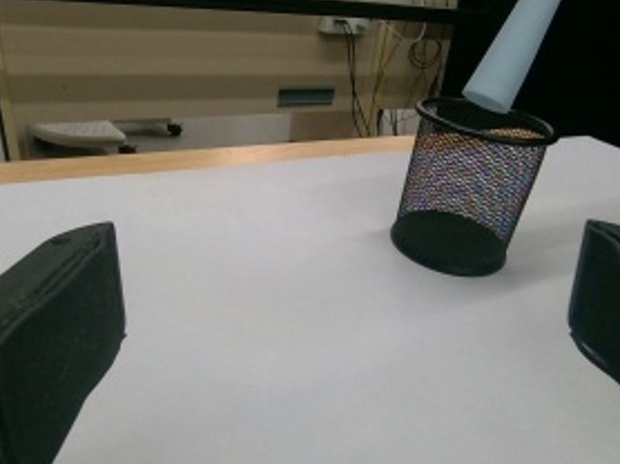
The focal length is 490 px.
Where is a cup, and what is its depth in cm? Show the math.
Position in the image: (480, 148)
Edge pixels: (406, 175), (526, 202)
Size in pixels = √((526 − 406)² + (202 − 175)²) = 123 px
Actual size ≈ 7.7 cm
Distance = focal length × actual size ÷ size in pixels = 490 × 7.7 ÷ 123 = 30.7 cm
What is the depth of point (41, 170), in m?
0.438
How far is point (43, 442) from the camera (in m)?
0.067
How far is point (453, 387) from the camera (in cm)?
23.3
